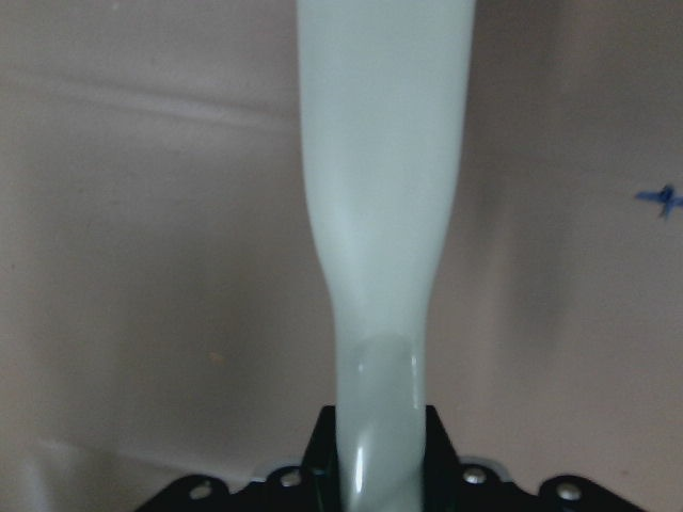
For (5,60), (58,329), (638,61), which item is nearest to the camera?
(638,61)

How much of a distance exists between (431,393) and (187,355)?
6.13 inches

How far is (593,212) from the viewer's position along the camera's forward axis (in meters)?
0.263

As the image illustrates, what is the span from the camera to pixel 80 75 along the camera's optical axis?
0.261 metres

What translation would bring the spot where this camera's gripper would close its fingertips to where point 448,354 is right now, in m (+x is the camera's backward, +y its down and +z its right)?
(-0.138, 0.001, 0.051)

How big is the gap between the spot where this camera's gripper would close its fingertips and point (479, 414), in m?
0.171

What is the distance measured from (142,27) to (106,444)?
27.1cm

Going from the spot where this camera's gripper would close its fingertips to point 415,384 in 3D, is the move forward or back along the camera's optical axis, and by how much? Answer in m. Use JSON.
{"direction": "back", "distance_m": 0.019}

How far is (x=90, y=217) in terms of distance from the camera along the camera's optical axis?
288 mm

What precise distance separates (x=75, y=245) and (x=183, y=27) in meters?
0.142

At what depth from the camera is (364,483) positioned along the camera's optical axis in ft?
0.437

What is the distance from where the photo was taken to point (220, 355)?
1.024ft

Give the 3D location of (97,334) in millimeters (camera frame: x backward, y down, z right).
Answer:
(-314, 49, -157)

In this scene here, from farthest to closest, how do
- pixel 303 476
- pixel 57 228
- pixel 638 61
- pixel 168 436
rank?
pixel 168 436, pixel 57 228, pixel 638 61, pixel 303 476

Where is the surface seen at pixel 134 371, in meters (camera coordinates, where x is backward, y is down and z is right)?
(-0.321, 0.074, -0.136)

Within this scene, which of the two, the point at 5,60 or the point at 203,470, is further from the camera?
the point at 203,470

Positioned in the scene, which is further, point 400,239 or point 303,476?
point 400,239

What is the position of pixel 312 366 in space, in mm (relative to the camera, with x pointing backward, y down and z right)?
(-309, 68, -20)

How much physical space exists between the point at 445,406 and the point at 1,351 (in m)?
0.291

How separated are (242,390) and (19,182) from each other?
0.181 metres

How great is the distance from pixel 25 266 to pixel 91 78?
124 mm

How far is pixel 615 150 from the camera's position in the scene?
0.826 ft

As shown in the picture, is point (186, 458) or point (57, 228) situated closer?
point (57, 228)

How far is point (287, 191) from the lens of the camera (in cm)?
27.2

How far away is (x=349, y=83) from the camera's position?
0.145 m

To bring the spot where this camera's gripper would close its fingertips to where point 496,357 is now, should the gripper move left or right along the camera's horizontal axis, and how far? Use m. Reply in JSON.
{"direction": "right", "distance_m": 0.079}

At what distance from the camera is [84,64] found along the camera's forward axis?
0.850 ft
